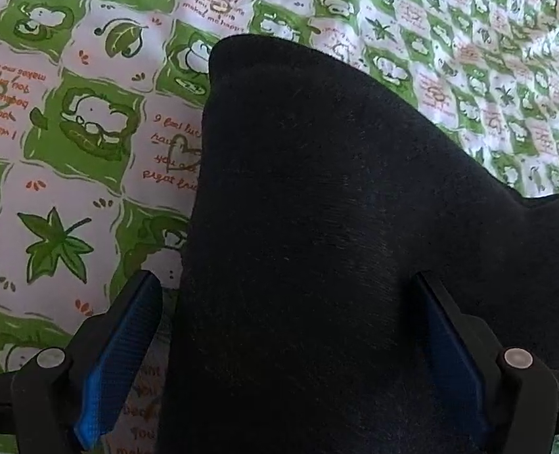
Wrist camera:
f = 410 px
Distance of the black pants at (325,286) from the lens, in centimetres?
10.0 cm
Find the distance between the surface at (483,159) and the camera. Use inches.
10.7 in
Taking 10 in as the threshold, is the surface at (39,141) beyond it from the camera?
Nope
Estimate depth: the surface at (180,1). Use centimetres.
18.4 cm
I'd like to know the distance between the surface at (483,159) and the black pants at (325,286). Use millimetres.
231 mm
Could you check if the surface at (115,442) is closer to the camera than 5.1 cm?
Nope
